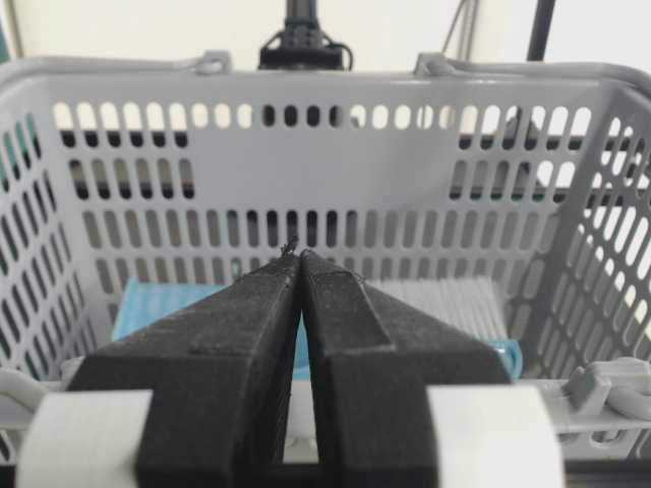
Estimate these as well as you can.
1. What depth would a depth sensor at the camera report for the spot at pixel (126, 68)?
38.6 centimetres
